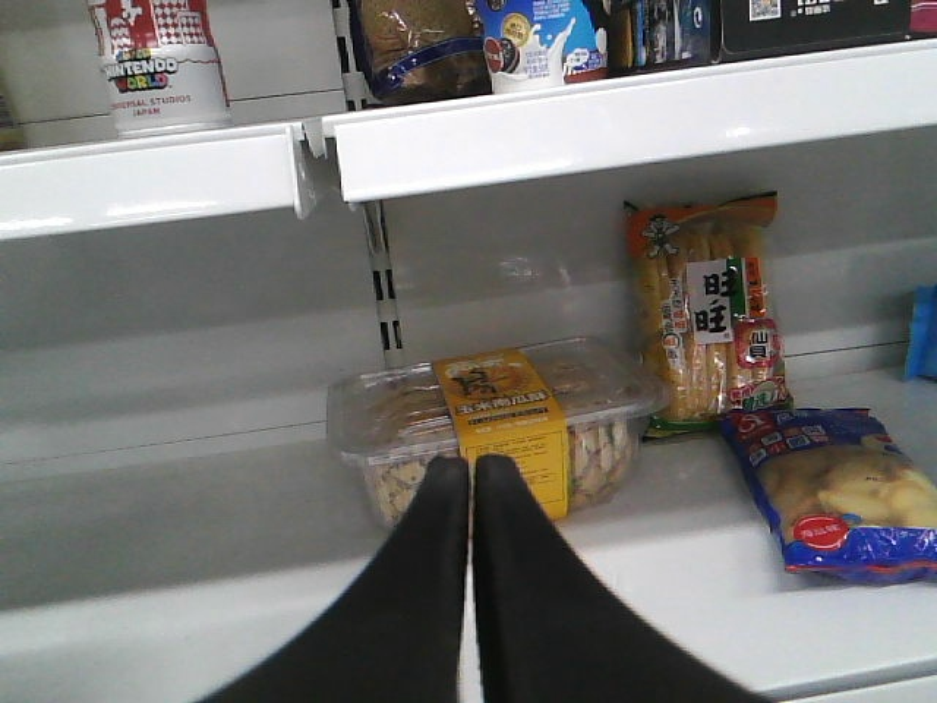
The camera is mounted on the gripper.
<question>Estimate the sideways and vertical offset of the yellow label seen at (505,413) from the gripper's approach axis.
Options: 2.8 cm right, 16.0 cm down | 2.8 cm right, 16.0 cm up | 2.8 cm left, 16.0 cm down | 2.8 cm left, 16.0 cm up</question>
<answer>2.8 cm right, 16.0 cm down</answer>
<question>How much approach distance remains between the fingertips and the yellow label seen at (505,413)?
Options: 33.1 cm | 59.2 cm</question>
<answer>33.1 cm</answer>
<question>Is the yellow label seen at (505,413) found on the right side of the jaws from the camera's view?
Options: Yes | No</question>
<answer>Yes</answer>
